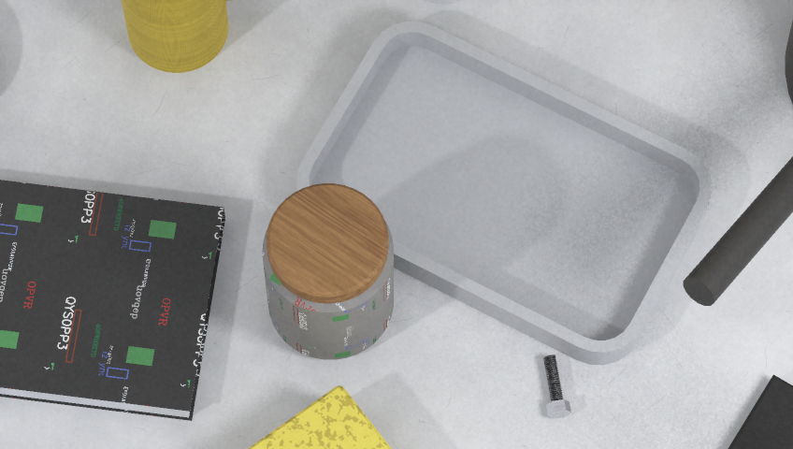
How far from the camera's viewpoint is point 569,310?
1.752 m

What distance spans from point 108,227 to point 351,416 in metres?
0.199

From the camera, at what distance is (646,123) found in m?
1.802

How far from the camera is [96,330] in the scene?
172.9 cm

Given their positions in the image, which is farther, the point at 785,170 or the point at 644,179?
the point at 644,179

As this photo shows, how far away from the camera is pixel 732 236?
5.405 ft

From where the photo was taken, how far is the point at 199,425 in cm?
172.7

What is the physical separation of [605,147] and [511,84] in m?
0.072

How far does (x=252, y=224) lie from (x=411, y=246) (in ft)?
0.331

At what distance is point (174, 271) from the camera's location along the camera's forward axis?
174.3 centimetres

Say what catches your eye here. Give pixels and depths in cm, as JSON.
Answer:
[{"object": "jar", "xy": [329, 271], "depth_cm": 164.7}, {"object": "tray", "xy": [512, 190], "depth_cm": 178.2}]

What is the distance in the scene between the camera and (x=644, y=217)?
1775mm

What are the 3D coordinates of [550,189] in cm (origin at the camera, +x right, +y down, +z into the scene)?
(9.7, -2.2, 178.2)

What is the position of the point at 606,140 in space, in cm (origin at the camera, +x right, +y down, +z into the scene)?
(13.3, -5.3, 179.5)

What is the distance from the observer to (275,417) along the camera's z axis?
1.729 m

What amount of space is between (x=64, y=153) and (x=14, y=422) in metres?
0.180

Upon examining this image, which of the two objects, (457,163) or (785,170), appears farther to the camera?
(457,163)
